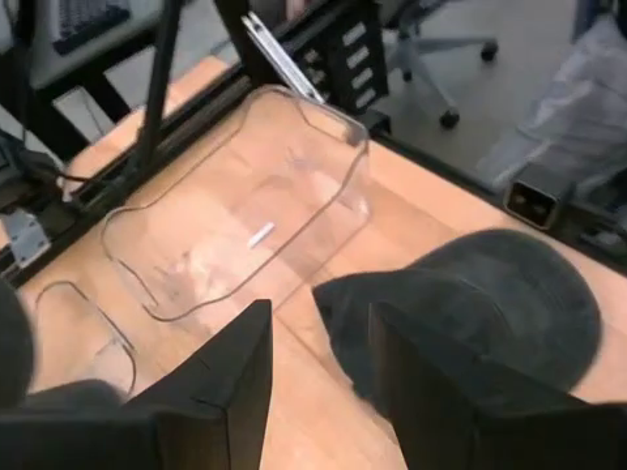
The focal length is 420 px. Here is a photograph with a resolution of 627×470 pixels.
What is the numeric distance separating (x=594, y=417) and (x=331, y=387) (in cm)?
35.5

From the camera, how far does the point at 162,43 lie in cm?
51.5

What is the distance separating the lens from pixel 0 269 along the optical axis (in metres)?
0.553

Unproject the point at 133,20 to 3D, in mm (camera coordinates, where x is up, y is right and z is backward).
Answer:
(397, -332, -753)

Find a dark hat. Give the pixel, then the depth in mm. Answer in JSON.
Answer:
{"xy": [469, 300], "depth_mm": 334}

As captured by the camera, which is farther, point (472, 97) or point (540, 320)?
point (472, 97)

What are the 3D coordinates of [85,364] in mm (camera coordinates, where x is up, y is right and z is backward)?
(-146, -256, -450)

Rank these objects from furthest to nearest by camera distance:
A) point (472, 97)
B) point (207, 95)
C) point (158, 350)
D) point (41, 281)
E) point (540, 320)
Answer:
point (472, 97)
point (207, 95)
point (41, 281)
point (158, 350)
point (540, 320)

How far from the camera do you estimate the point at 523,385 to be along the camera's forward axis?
0.212 ft

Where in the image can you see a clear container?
[248, 214]

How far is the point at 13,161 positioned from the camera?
1.524 feet

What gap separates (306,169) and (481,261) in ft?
0.802

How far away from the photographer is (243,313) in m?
0.096

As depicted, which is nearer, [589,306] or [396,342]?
[396,342]

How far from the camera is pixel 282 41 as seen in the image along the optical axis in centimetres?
66.7

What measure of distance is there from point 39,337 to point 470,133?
143.1 cm

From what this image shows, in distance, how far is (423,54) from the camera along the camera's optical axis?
1.683 metres

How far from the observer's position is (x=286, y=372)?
393 millimetres

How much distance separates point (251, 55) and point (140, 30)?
30.2cm
